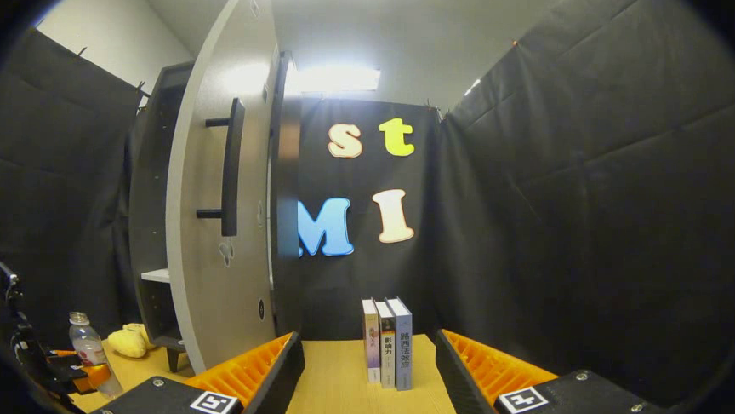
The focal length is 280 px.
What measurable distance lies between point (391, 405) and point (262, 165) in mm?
663

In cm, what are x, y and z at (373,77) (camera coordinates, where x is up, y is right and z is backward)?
(165.1, 6.0, -273.6)

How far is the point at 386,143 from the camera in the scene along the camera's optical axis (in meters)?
1.43

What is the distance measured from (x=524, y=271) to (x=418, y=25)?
242.2cm

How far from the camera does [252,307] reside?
1.200ft

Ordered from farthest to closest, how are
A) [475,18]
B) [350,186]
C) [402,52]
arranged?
[402,52] > [475,18] > [350,186]

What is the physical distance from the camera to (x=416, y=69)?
2.60 metres

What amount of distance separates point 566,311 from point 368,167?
3.695 feet

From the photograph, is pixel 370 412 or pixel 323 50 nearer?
pixel 370 412

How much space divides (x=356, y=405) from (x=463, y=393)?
0.59m

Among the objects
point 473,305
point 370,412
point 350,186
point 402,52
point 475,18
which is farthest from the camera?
point 402,52

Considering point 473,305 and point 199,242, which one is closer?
point 199,242

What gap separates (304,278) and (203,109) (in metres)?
1.08

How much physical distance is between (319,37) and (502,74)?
208.1 centimetres

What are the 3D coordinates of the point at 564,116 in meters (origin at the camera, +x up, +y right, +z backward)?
(0.301, 0.566, -0.595)

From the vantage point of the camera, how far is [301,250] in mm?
1207

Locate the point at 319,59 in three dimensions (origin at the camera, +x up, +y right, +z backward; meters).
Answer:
(1.791, -0.513, -2.485)

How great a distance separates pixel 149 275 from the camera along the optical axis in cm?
48.8

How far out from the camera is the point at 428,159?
4.681 feet

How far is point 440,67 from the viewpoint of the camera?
8.259 feet

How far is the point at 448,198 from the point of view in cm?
125.4

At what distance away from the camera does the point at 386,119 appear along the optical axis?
1.48 metres

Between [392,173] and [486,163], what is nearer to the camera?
[486,163]
